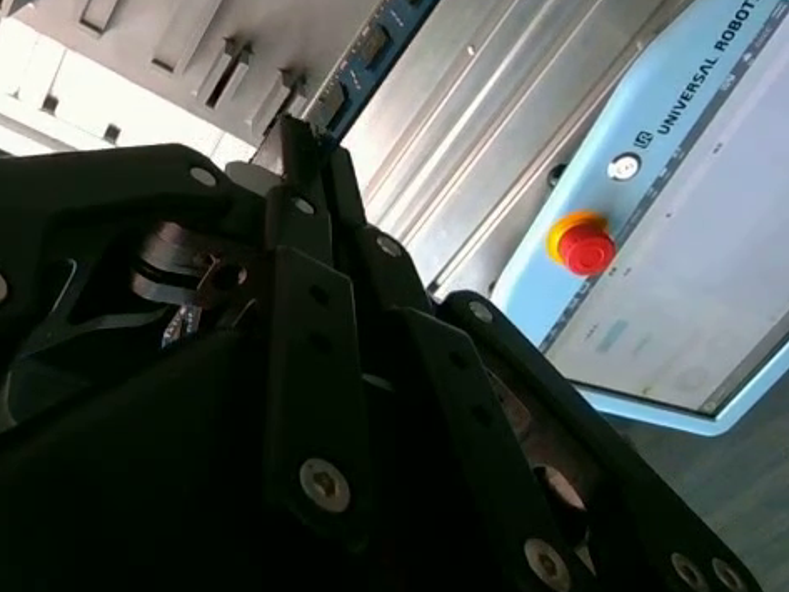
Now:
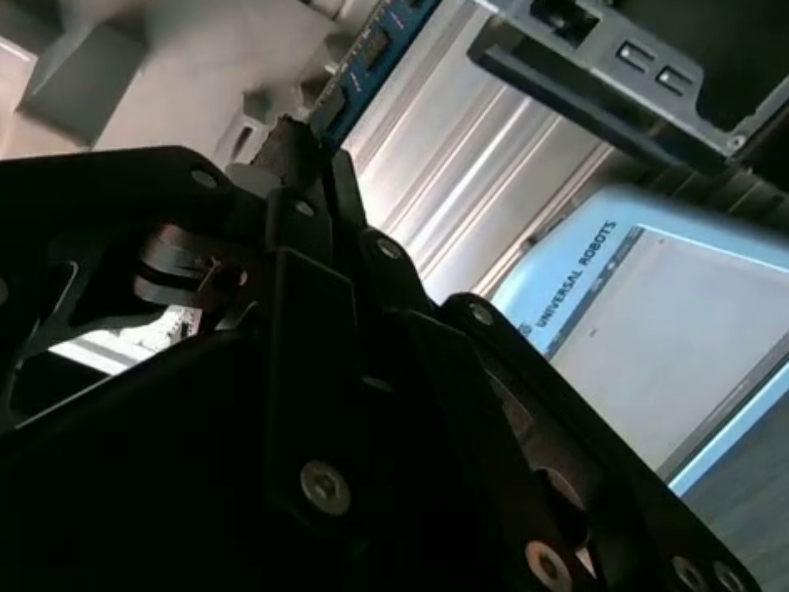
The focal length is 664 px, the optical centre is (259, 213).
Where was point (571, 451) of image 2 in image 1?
on the gripper
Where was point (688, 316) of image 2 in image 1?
out of view
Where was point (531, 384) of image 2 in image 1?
on the gripper
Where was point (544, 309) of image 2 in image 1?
[669, 111]
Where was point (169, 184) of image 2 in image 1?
on the gripper
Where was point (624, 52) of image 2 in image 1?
out of view
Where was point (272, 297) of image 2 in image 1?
on the gripper
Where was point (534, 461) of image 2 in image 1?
on the gripper
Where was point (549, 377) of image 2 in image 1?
on the gripper
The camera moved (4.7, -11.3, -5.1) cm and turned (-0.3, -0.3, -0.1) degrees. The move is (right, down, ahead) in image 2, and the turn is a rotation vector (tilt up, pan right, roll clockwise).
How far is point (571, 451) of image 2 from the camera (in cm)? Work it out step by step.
Same point in image 1: it moves with the camera, so can't triangulate
Depth by eye ≈ 9.8 cm
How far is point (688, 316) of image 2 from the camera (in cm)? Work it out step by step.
Same point in image 1: out of view, so can't triangulate
Depth by eye ≈ 41.5 cm
